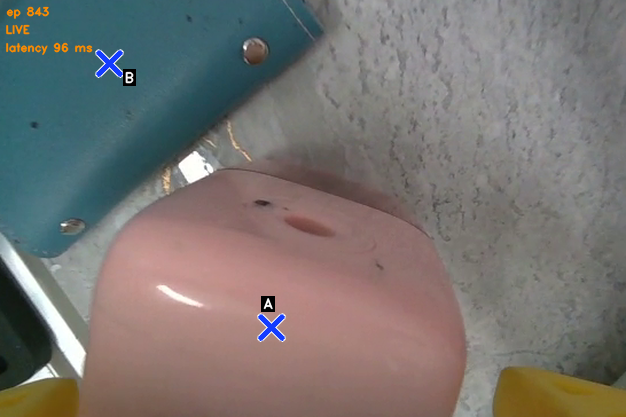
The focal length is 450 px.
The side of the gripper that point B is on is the left.
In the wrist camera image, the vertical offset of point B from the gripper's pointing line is 6.1 centimeters up.
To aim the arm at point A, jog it 0.3 centimeters left and 3.6 centimeters up.
